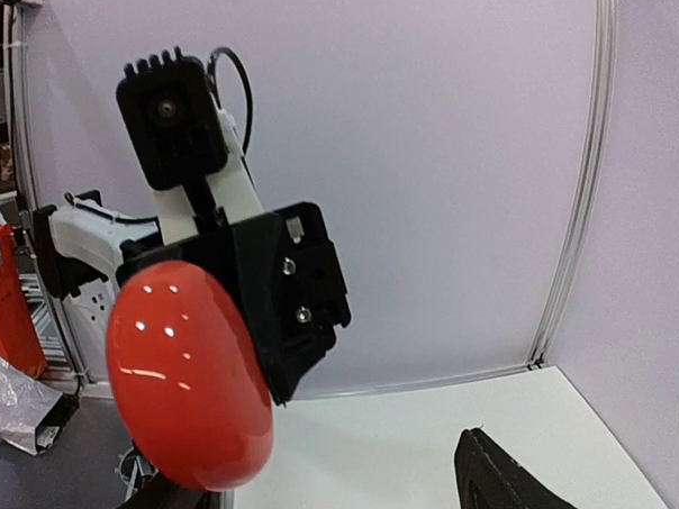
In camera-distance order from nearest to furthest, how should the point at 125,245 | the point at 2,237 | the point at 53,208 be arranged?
the point at 125,245 → the point at 53,208 → the point at 2,237

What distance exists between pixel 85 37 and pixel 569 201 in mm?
920

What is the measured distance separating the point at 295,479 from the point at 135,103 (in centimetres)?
56.9

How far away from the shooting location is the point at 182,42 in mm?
468

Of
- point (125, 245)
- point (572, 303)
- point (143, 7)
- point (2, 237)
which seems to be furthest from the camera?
point (572, 303)

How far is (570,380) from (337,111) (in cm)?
73.4

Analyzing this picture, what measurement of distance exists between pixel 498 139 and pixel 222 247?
59.3cm

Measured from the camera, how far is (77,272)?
39.1cm

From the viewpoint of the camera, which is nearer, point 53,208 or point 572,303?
point 53,208

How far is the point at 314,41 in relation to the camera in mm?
501

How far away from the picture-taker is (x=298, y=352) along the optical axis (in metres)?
0.138

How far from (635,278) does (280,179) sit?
647 mm

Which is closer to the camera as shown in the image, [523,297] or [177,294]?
[177,294]

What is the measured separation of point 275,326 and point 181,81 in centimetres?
9.6

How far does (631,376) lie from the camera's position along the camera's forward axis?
21.43 inches

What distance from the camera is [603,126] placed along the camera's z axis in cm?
59.7

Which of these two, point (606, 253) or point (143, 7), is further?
point (606, 253)

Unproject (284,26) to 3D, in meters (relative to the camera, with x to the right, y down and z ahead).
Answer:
(-0.078, -0.330, 0.485)

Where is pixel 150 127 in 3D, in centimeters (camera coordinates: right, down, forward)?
(-7.2, -4.8, 12.9)

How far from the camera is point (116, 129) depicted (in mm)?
501

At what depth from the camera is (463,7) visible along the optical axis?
0.505 metres

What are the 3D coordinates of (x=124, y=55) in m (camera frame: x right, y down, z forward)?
(-0.320, -0.298, 0.457)

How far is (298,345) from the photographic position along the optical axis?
145 mm
